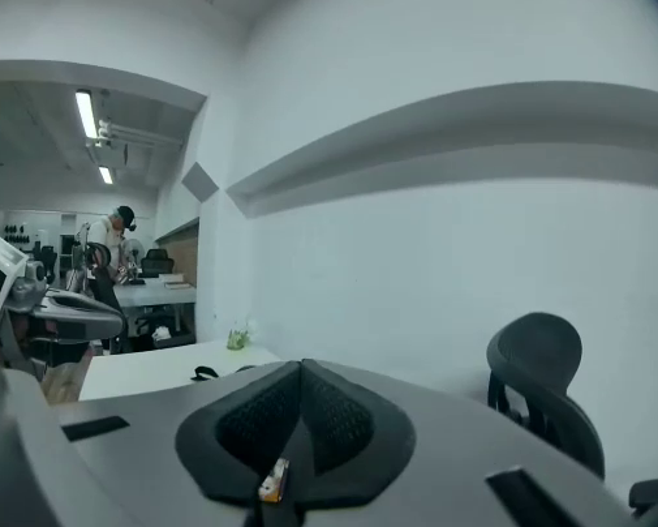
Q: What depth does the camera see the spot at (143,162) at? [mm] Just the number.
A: 2881
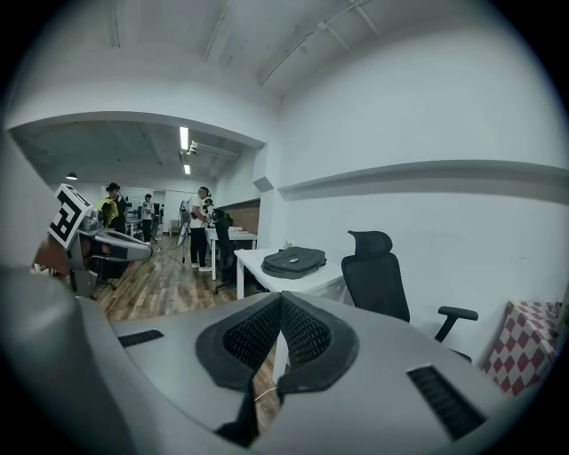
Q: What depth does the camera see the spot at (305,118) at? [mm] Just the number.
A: 1320
